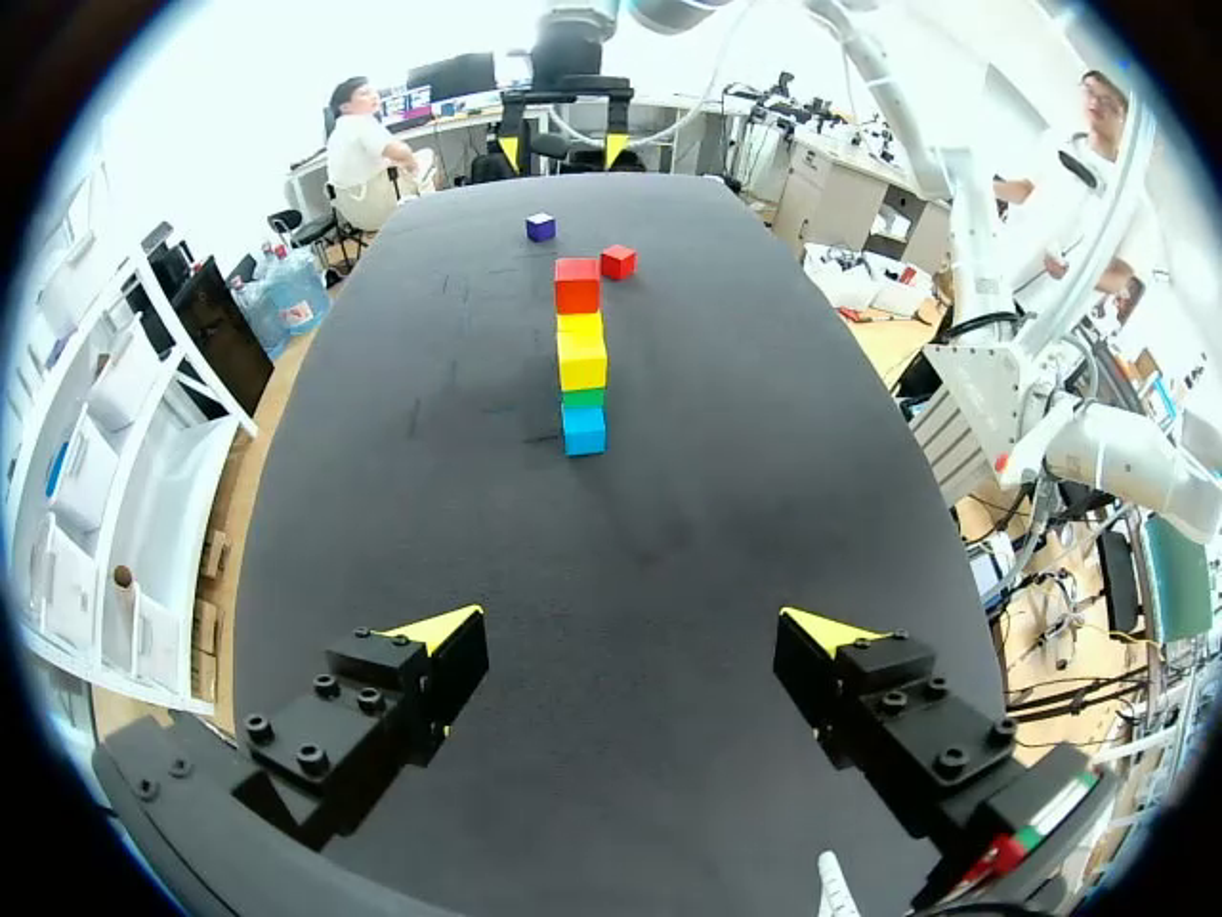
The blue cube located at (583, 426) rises 34 mm from the work surface.
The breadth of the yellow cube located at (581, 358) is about 31 mm.
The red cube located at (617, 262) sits 429 mm from the camera.
